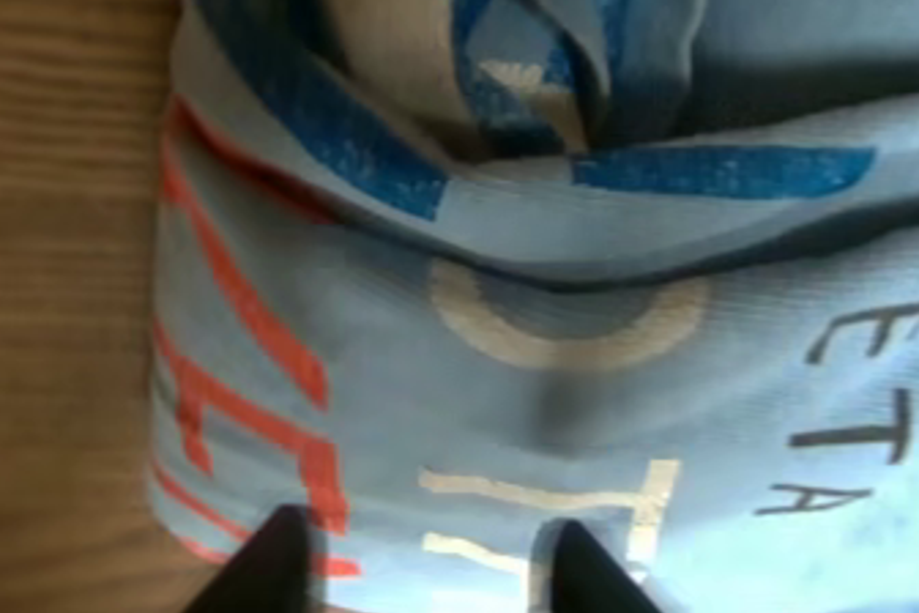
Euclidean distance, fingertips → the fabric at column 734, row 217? 1.9 in
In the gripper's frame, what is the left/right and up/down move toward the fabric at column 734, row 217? right 1.2 in; up 1.4 in
